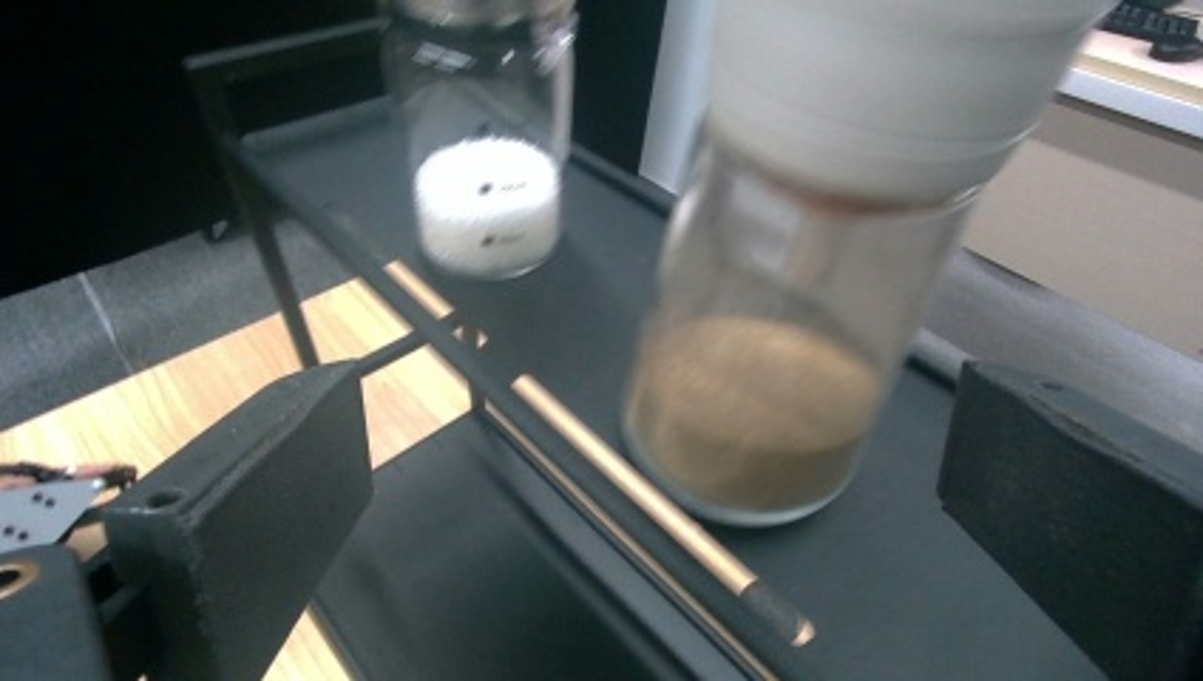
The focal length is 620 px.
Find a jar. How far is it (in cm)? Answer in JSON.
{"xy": [478, 52], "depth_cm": 17.1}
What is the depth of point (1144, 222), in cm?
103.2
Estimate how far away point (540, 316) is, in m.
0.21
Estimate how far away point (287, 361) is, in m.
0.58
